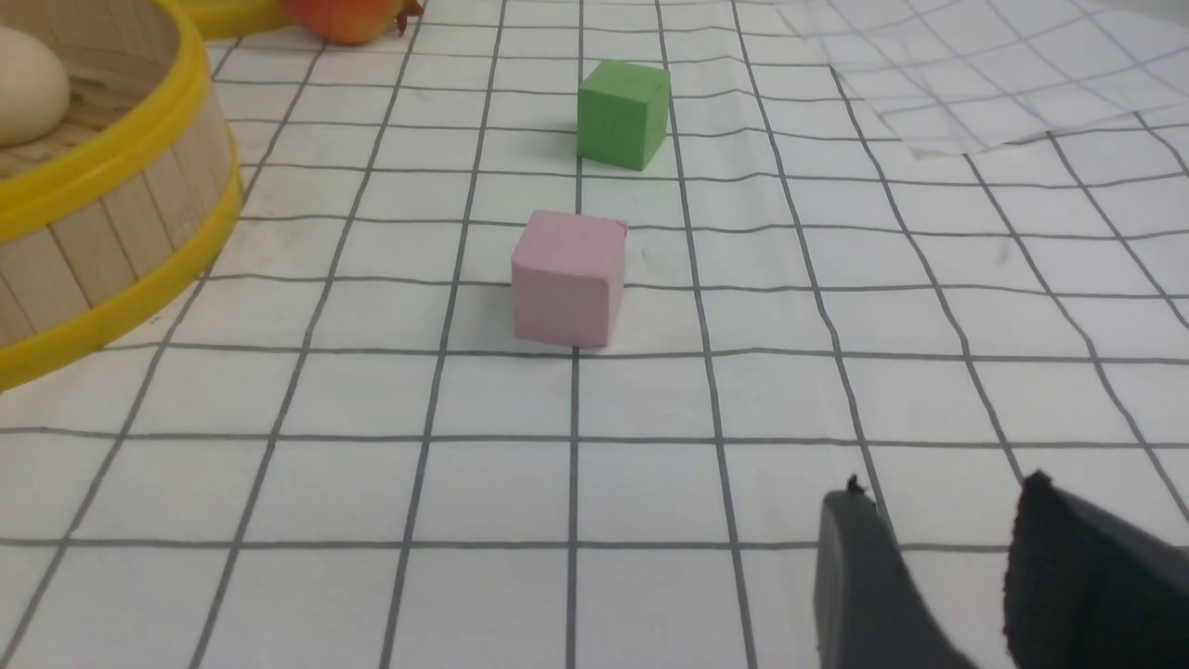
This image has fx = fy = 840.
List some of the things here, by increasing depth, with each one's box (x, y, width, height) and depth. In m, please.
- white grid paper: [0, 0, 1189, 669], 0.268 m
- yellow wooden steamer basket: [0, 0, 242, 389], 0.281 m
- pink cube: [512, 210, 115, 138], 0.284 m
- white egg: [0, 26, 71, 122], 0.352 m
- green cube: [578, 60, 93, 111], 0.376 m

